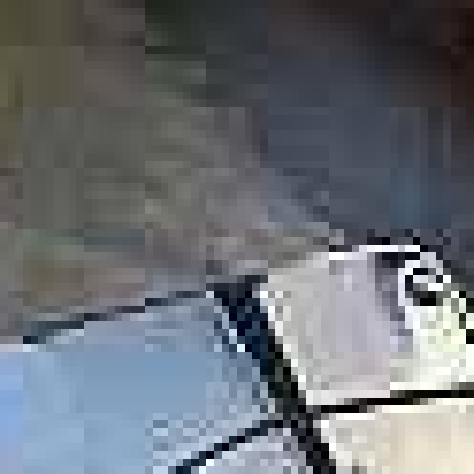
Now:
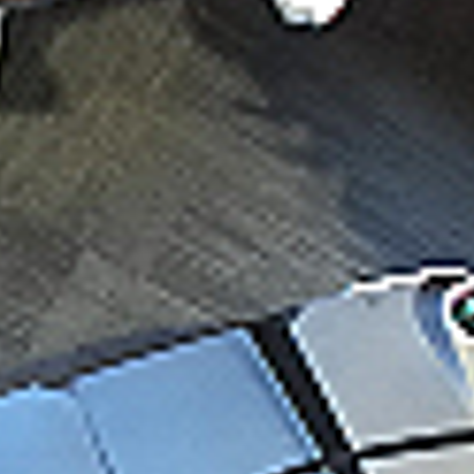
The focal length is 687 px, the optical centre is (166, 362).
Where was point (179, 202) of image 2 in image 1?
[87, 153]
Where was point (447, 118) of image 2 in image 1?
[339, 41]
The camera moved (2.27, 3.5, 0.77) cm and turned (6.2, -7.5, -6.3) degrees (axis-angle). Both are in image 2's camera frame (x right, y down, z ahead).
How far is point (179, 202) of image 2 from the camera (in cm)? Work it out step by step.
Match in image 1: (87, 153)
Lens distortion: small
Corrected for the turn = (87, 153) rotated by (-6.2, 7.5, 6.3) degrees = (197, 230)
Parallax in y = 230 - 202 = 28 px
Pixels from centre = 230 - 362 = -132 px
Depth = (focal length * move down - pixels from centre * move ahead) / parallax = (687 * 3.5 - (-132) * 0.77) / 28 = (2404.5 - (-101.64)) / 28 = 2506.14 / 28 = 89.5 cm
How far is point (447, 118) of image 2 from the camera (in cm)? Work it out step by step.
Match in image 1: (339, 41)
Lens distortion: small
Corrected for the turn = (339, 41) rotated by (-6.2, 7.5, 6.3) degrees = (460, 141)
Parallax in y = 141 - 118 = 23 px
Pixels from centre = 141 - 362 = -221 px
Depth = (focal length * move down - pixels from centre * move ahead) / parallax = (687 * 3.5 - (-221) * 0.77) / 23 = (2404.5 - (-170.17)) / 23 = 2574.67 / 23 = 111.9 cm
